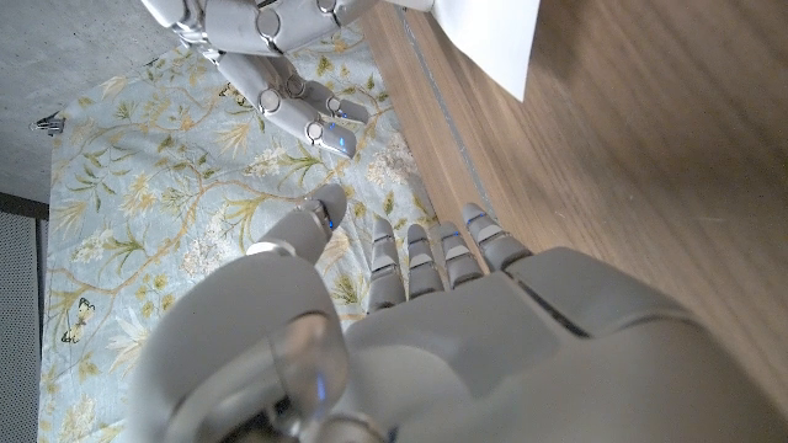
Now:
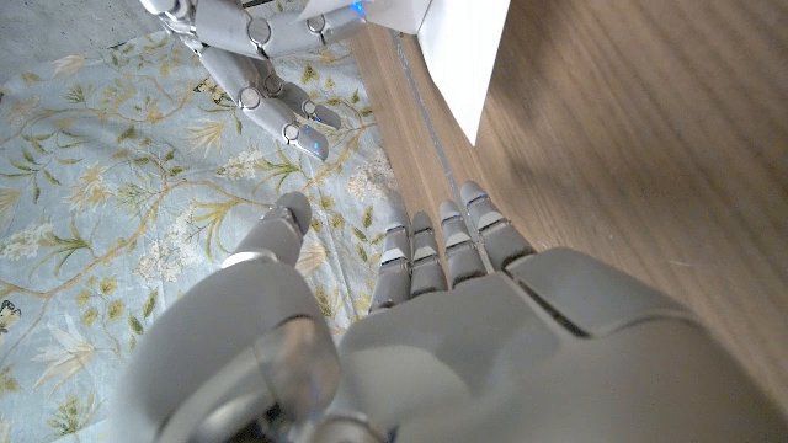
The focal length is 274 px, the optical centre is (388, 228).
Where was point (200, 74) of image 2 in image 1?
[223, 79]
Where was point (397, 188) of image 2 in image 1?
[416, 172]
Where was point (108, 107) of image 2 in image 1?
[149, 120]
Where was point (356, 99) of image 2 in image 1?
[371, 84]
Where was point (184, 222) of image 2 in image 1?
[218, 220]
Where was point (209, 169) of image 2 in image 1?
[238, 168]
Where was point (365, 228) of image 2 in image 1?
[386, 214]
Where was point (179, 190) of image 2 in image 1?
[212, 190]
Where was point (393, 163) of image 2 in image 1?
[411, 146]
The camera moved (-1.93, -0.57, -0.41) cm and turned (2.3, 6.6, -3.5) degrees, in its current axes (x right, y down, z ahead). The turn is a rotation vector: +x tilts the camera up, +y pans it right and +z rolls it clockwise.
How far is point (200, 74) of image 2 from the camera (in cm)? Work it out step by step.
Match in image 1: (223, 79)
Lens distortion: small, but non-square pixels can throw off triangulation
Estimated depth ≈ 68.9 cm
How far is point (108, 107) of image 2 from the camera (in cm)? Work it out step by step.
Match in image 1: (149, 120)
Lens distortion: small, but non-square pixels can throw off triangulation
Estimated depth ≈ 66.3 cm
